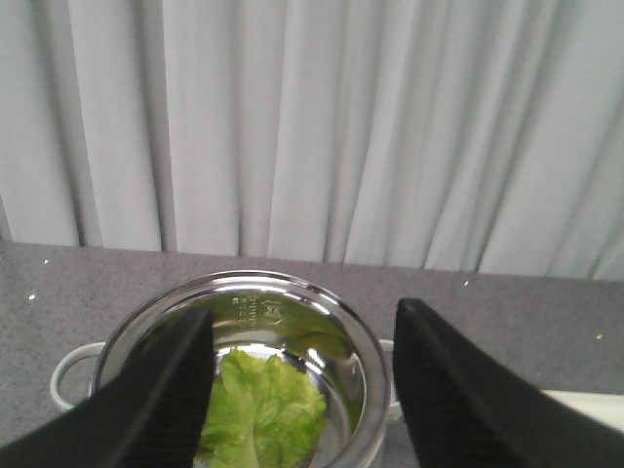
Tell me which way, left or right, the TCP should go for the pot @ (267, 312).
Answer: Left, I think.
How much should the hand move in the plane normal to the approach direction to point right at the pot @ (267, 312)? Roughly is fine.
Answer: Shift 3 cm left and 21 cm down.
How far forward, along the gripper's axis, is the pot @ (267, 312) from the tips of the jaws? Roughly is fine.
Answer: Approximately 33 cm.
